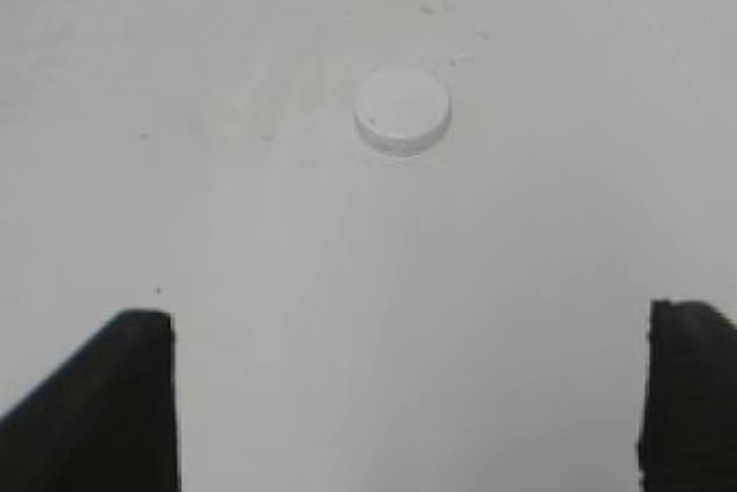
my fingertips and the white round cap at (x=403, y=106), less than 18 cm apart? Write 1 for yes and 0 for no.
0
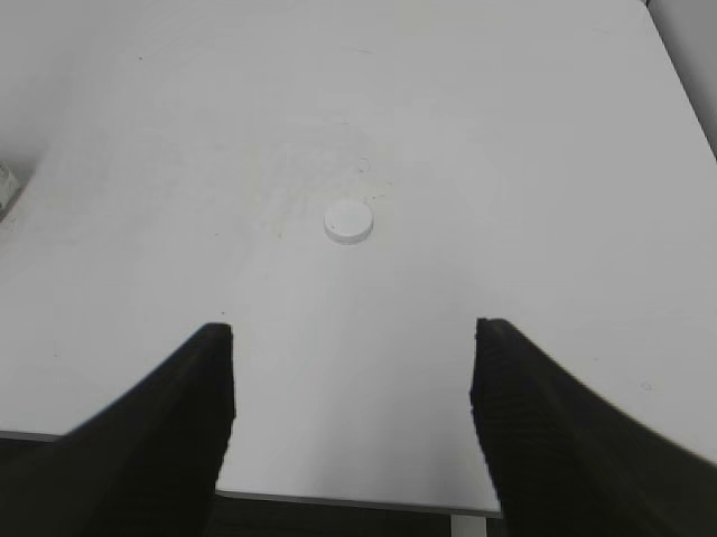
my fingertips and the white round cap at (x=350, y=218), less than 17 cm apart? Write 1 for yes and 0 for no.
0
